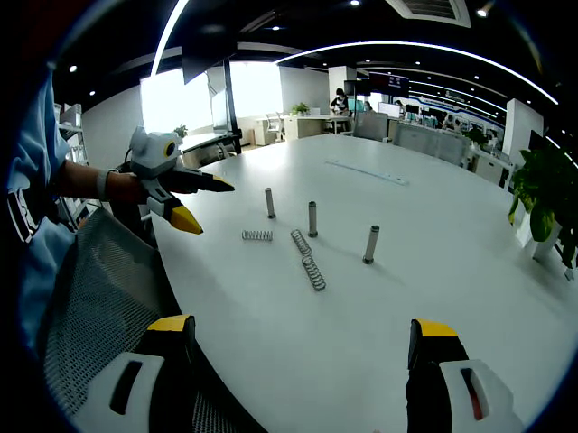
Query: How much distance separates the camera from the point at (445, 140)?
Result: About 28.9 in
Query: How much distance separates the camera from the point at (399, 359)?
Result: About 5.7 in
Query: How much distance separates the camera from the point at (280, 87)?
Result: About 150.7 in
Query: How much distance separates the camera from the point at (193, 311)?
Result: About 8.1 in
Query: How much distance separates the camera from the point at (363, 180)?
Result: About 19.5 in
Query: How much distance separates the camera from the point at (361, 308)?
Result: About 8.0 in
Query: How far back from the lens is the point at (348, 217)?
Result: About 13.9 in
Query: I'm wondering how far the point at (193, 311) is from the point at (361, 308).
Result: About 8.2 in
